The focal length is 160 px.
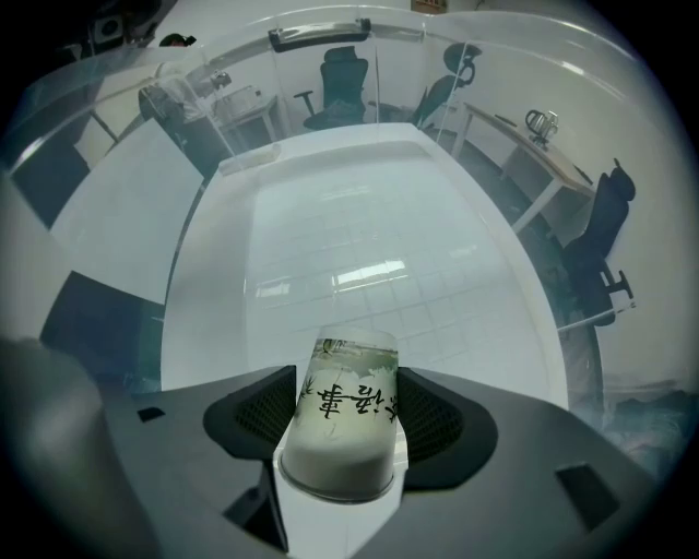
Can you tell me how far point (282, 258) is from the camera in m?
0.372

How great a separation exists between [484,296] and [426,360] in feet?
0.641

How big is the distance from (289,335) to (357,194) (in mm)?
395

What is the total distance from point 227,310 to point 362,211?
15.97 inches

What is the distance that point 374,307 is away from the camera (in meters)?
0.319

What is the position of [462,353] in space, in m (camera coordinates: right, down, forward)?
(0.225, 0.137, 0.274)

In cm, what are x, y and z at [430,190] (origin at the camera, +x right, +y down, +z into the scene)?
(24.0, -27.2, 41.5)

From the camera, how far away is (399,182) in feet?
1.414

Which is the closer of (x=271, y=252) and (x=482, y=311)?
(x=482, y=311)

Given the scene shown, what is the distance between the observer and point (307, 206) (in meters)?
0.421

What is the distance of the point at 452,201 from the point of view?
15.61 inches

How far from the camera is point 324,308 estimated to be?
0.327 m

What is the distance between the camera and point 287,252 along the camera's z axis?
1.233ft

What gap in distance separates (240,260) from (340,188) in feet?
1.103

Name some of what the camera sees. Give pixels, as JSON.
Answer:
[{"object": "cup", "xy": [342, 428]}]

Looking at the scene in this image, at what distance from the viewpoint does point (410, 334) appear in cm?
29.6
